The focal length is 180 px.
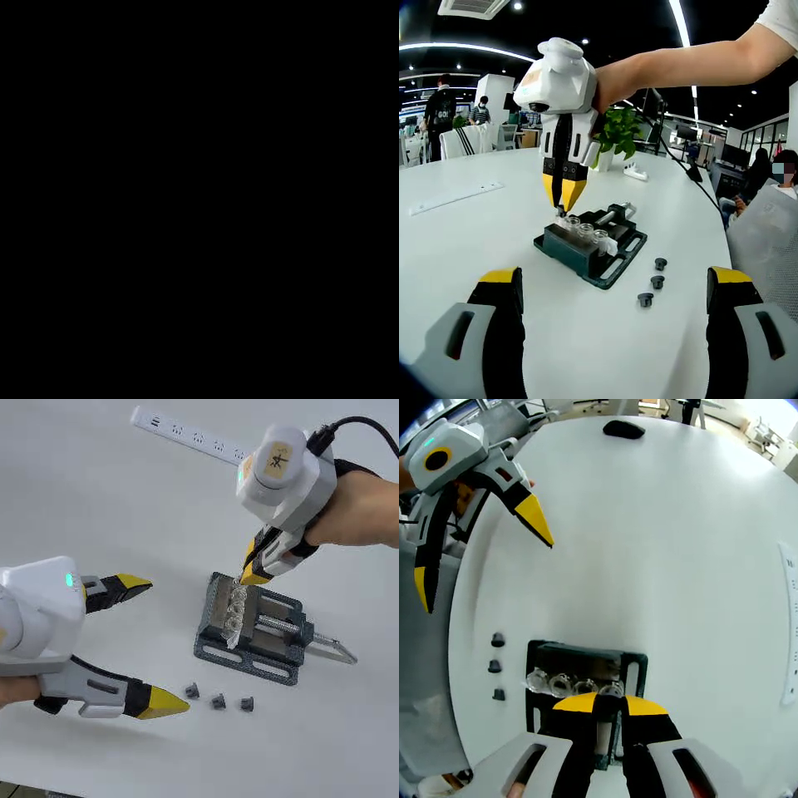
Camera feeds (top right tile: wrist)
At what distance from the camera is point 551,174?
217 millimetres

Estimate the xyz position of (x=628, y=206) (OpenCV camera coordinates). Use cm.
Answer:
(6.1, 1.5, 35.9)

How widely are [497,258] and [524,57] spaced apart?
4.598 meters

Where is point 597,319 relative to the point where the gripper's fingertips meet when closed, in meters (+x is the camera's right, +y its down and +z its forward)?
(-0.015, 0.072, 0.035)

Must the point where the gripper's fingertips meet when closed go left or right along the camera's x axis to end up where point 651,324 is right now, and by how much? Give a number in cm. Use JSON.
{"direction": "right", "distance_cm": 4.4}

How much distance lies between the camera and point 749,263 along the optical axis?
213 mm

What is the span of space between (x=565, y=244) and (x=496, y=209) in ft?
0.723

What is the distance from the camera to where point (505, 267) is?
197 mm

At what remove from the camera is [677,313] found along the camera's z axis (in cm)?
15.8

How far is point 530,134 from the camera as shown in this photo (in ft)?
13.830

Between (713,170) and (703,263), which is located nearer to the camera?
(703,263)

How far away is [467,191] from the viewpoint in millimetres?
377

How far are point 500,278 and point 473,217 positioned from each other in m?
0.280

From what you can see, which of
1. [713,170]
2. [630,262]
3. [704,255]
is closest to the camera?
[630,262]

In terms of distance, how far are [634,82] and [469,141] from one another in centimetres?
105.5

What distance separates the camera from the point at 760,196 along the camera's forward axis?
270 millimetres

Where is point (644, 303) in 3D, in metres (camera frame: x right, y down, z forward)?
(0.050, 0.118, 0.167)

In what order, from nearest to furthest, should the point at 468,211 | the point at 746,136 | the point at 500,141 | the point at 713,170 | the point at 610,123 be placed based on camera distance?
the point at 468,211
the point at 610,123
the point at 500,141
the point at 713,170
the point at 746,136

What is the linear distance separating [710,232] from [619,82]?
1.218ft

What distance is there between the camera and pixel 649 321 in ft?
0.496

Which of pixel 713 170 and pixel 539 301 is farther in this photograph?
pixel 713 170

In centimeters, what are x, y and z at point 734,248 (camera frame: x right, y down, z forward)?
(29.4, 11.0, 28.2)

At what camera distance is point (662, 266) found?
0.230m

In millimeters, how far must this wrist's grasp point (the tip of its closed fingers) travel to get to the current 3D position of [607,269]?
115

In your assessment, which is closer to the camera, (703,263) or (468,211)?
(703,263)

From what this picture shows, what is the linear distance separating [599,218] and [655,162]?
105.2 centimetres

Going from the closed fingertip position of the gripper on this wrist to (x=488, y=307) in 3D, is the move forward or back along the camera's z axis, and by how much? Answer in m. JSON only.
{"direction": "back", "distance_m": 0.057}
